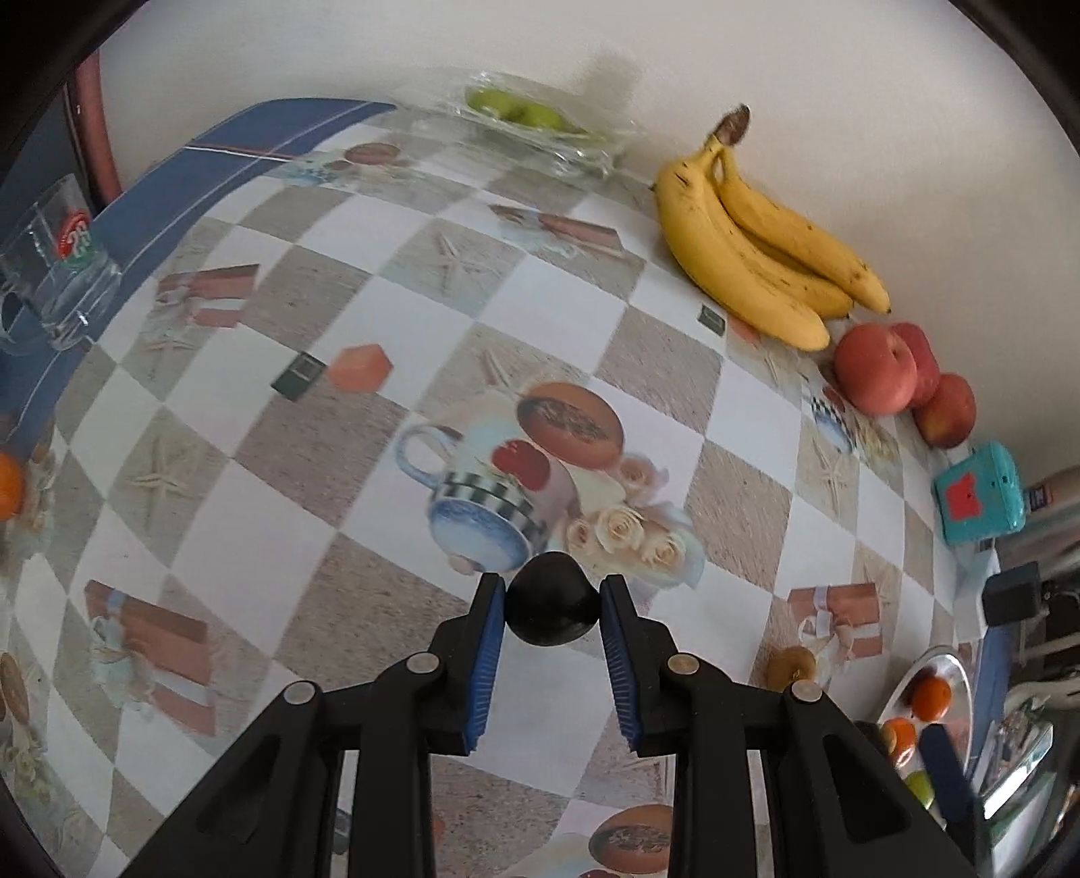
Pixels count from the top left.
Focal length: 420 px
Hey, how wide's the dark round fruit in m?
0.027m

Compute the depth of the dark round fruit in camera coordinates. Use m.
0.110m

Any idea how far the checkered bench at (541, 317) is from the dark round fruit at (552, 600) in m?
0.153m

